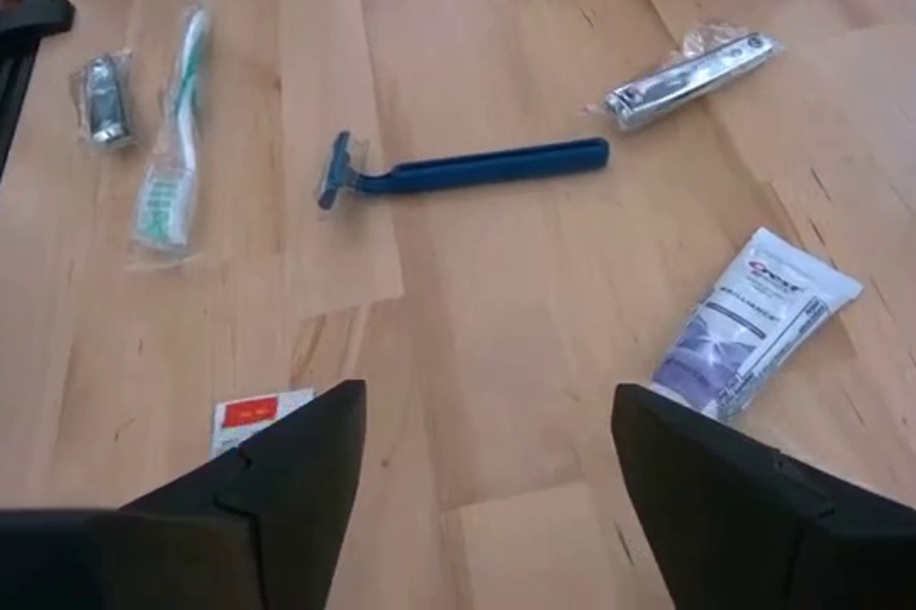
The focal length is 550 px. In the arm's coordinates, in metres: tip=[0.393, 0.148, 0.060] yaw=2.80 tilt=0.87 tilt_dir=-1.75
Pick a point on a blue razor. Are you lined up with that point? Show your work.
Blue razor: at (462, 166)
Spot straight below the gripper: (522, 474)
Error right in the picture: about -0.017 m
Error up in the picture: about 0.119 m
Picture right, in the arm's axes = (cos(yaw), sin(yaw)) = (cos(2.80), sin(2.80)) = (-0.942, 0.335)
Picture up, in the arm's axes = (-sin(yaw), cos(yaw)) = (-0.335, -0.942)
Move = error right * picture right + error up * picture up = -0.017 * (-0.942, 0.335) + 0.119 * (-0.335, -0.942) = (-0.024, -0.118) m
Goal = tip + move = (0.393, 0.148) + (-0.024, -0.118) = (0.369, 0.030) m
Length of the move = sqrt((-0.024)^2 + (-0.118)^2) = 0.120 m
Lined up (within 0.02 m)? 0.120 >= 0.02, so no
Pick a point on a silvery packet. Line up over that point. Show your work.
Silvery packet: at (691, 77)
Spot straight below the gripper: (522, 474)
Error right in the picture: about 0.077 m
Error up in the picture: about 0.151 m
Picture right, in the arm's axes = (cos(yaw), sin(yaw)) = (cos(2.80), sin(2.80)) = (-0.942, 0.335)
Picture up, in the arm's axes = (-sin(yaw), cos(yaw)) = (-0.335, -0.942)
Move = error right * picture right + error up * picture up = 0.077 * (-0.942, 0.335) + 0.151 * (-0.335, -0.942) = (-0.123, -0.116) m
Goal = tip + move = (0.393, 0.148) + (-0.123, -0.116) = (0.270, 0.032) m
Length of the move = sqrt((-0.123)^2 + (-0.116)^2) = 0.169 m
Lined up before moving (within 0.02 m)? 0.169 >= 0.02, so no
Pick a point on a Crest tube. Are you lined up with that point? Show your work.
Crest tube: at (750, 314)
Spot straight below the gripper: (522, 474)
Error right in the picture: about 0.073 m
Error up in the picture: about 0.043 m
Picture right, in the arm's axes = (cos(yaw), sin(yaw)) = (cos(2.80), sin(2.80)) = (-0.942, 0.335)
Picture up, in the arm's axes = (-sin(yaw), cos(yaw)) = (-0.335, -0.942)
Move = error right * picture right + error up * picture up = 0.073 * (-0.942, 0.335) + 0.043 * (-0.335, -0.942) = (-0.083, -0.016) m
Goal = tip + move = (0.393, 0.148) + (-0.083, -0.016) = (0.310, 0.132) m
Length of the move = sqrt((-0.083)^2 + (-0.016)^2) = 0.085 m
Lined up (within 0.02 m)? 0.085 >= 0.02, so no
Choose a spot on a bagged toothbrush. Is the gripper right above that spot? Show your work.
Bagged toothbrush: at (173, 160)
Spot straight below the gripper: (522, 474)
Error right in the picture: about -0.151 m
Error up in the picture: about 0.144 m
Picture right, in the arm's axes = (cos(yaw), sin(yaw)) = (cos(2.80), sin(2.80)) = (-0.942, 0.335)
Picture up, in the arm's axes = (-sin(yaw), cos(yaw)) = (-0.335, -0.942)
Move = error right * picture right + error up * picture up = -0.151 * (-0.942, 0.335) + 0.144 * (-0.335, -0.942) = (0.094, -0.186) m
Goal = tip + move = (0.393, 0.148) + (0.094, -0.186) = (0.487, -0.038) m
Length of the move = sqrt(0.094^2 + (-0.186)^2) = 0.208 m
Lined up (within 0.02 m)? 0.208 >= 0.02, so no
